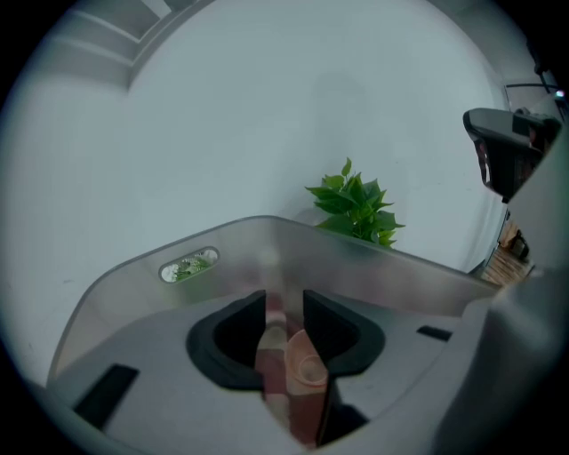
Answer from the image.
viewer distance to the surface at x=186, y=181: 14.8 inches
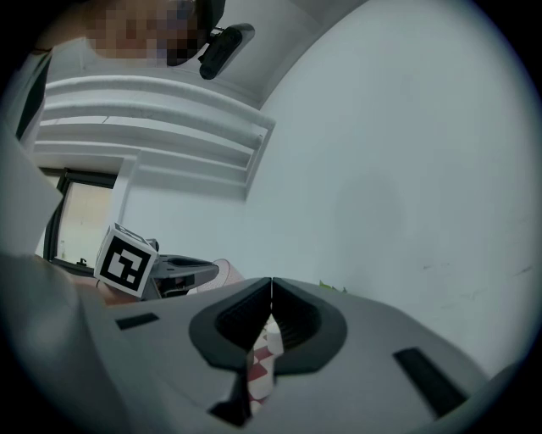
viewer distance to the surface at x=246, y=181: 46.3 inches
